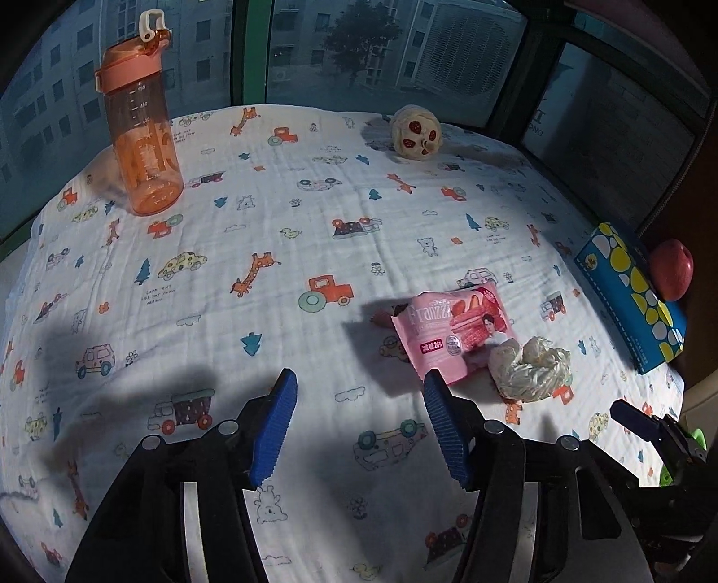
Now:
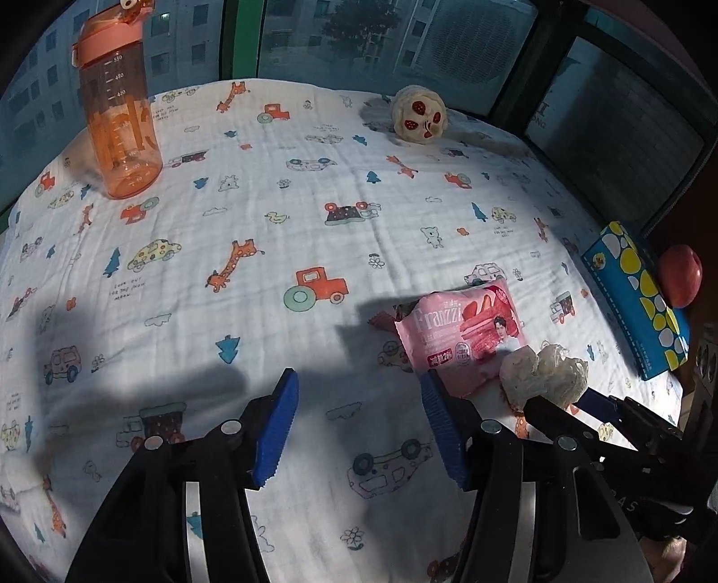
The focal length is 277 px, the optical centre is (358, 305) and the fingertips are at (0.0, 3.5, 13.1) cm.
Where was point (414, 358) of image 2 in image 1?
[409, 348]
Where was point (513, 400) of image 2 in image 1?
[501, 387]
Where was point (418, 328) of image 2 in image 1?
[411, 321]
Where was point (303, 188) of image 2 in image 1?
[312, 206]
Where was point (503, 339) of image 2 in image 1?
[492, 334]
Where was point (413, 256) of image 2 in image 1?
[409, 264]
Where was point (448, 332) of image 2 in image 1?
[438, 325]
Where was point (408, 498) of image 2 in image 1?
[406, 471]
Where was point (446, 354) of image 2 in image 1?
[437, 343]
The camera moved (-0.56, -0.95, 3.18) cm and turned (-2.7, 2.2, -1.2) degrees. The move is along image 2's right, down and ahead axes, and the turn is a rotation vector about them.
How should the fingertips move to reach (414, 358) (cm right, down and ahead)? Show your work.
Match in image 1: (409, 348)
Lens distortion: small
Corrected for the turn = (409, 348) rotated by (2.7, -2.2, 1.2) degrees = (397, 335)
Shift in y = 335 - 358 = -23 px
Pixels from centre = 335 - 305 = 30 px
Depth = (focal length * move down - pixels from centre * move ahead) / shift = (277 * (-0.95) - 30 * 3.18) / (-23) = (-263.15 - 95.4) / (-23) = -358.55 / (-23) = 15.6 cm
Right of the camera = (x - centre x) * depth / focal length = (414 - 358) * 15.6 / 277 = 3.2 cm
Down from the camera = (y - centre y) * depth / focal length = (358 - 305) * 15.6 / 277 = 3.0 cm
From the fingertips = (right, down, depth) - fingertips = (3.2, 3.0, 15.6) - (0.0, 3.5, 13.1) = (3.2, -0.5, 2.5) cm
Is that point where the fingertips would close? no
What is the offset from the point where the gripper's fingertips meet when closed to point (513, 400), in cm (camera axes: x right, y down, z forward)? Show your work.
Match in image 1: (501, 387)
Lens distortion: too large to triangulate
Depth ~ 16.1 cm
Right of the camera ~ 10.6 cm
Down from the camera ~ 6.5 cm
From the fingertips = (right, down, depth) - fingertips = (10.6, 6.5, 16.1) - (0.0, 3.5, 13.1) = (10.6, 3.0, 3.0) cm
Is that point where the fingertips would close? no
